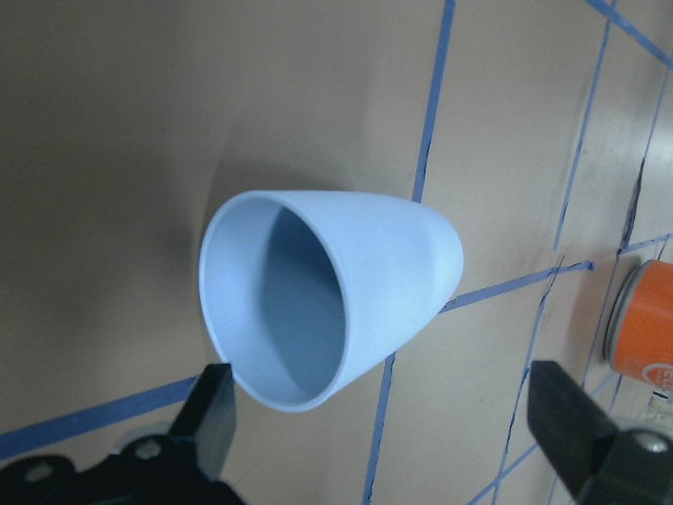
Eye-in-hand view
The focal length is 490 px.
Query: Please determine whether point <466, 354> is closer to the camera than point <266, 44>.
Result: no
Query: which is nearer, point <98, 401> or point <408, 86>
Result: point <98, 401>
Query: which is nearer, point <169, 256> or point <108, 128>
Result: point <108, 128>
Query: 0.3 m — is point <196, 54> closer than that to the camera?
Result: yes
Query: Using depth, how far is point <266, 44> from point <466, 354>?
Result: approx. 0.293 m
